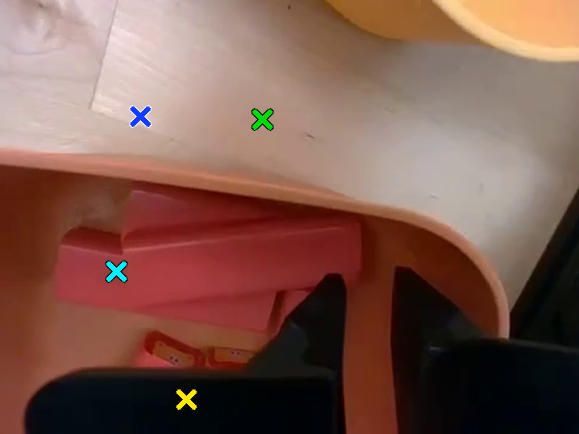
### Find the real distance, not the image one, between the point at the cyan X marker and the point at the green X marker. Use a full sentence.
From the point at the cyan X marker to the point at the green X marker it is 2.9 inches.

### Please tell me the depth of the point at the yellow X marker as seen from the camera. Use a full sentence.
The point at the yellow X marker appears at a camera distance of 1.4 inches.

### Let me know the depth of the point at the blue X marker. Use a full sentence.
The z-distance from the camera to the point at the blue X marker is 5.5 inches.

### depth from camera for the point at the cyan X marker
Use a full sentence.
From the viewpoint of this photo, the point at the cyan X marker is 5.2 inches away.

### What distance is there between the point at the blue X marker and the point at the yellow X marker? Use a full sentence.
The Euclidean distance from the point at the blue X marker to the point at the yellow X marker measures 4.9 inches.

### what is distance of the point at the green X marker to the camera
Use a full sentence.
By my estimate, the point at the green X marker is 5.7 inches from the camera.

